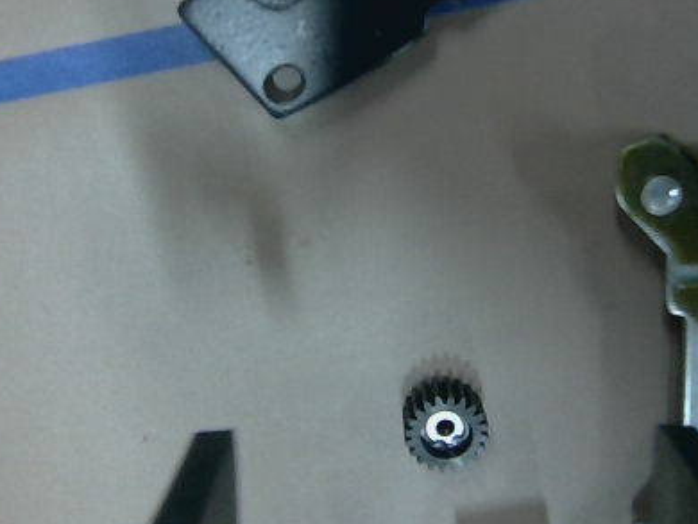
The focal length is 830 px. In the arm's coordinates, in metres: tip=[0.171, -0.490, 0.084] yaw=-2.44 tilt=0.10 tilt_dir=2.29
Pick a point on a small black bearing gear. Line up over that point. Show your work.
Small black bearing gear: pixel (446, 421)
Going straight down, the gripper lands at: (425, 345)
Error right in the image ≈ 0.005 m
Error up in the image ≈ -0.020 m
Image right, in the arm's axes = (cos(yaw), sin(yaw)) = (cos(-2.44), sin(-2.44)) = (-0.764, -0.645)
Image up, in the arm's axes = (-sin(yaw), cos(yaw)) = (0.645, -0.764)
Move = error right * image right + error up * image up = 0.005 * (-0.764, -0.645) + (-0.020) * (0.645, -0.764) = (-0.017, 0.012) m
Goal = tip + move = (0.171, -0.490) + (-0.017, 0.012) = (0.154, -0.478) m
Distance to move = sqrt((-0.017)^2 + 0.012^2) = 0.021 m
Already lined up (within 0.02 m)? 0.021 >= 0.02, so no
